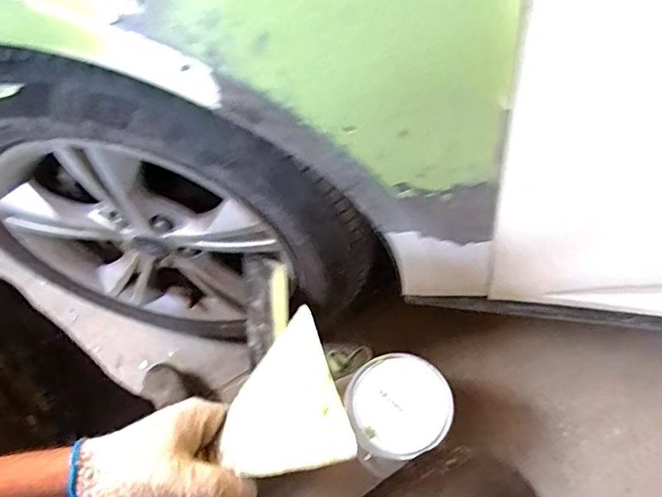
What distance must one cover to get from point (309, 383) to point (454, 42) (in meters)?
0.272

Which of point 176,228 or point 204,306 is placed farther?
point 204,306

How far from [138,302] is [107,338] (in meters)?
0.174

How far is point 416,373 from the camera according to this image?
779mm

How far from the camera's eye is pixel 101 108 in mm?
526

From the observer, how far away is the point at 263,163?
1.827ft

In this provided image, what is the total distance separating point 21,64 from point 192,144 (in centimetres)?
18.2

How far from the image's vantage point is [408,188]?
50.2 cm

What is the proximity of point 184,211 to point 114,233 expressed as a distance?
0.440 ft

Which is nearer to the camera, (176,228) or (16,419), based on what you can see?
(16,419)

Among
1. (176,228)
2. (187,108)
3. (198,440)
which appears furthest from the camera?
(176,228)

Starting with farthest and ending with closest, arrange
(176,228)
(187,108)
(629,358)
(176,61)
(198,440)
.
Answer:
(629,358), (176,228), (187,108), (176,61), (198,440)

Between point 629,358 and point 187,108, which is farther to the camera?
point 629,358

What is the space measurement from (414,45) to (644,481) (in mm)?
786

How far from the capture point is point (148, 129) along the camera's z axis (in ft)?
1.778

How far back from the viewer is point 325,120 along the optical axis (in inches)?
17.51

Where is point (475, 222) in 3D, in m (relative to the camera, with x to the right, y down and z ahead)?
(0.157, -0.028, 0.553)

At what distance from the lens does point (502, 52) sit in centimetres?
38.3

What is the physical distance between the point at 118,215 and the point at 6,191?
0.512ft

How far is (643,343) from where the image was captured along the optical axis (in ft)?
2.956

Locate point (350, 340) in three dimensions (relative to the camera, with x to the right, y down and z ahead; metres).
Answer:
(0.037, 0.176, 0.977)

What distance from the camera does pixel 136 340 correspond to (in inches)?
40.30

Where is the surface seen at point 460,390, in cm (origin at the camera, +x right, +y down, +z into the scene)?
(23.5, 25.7, 92.0)
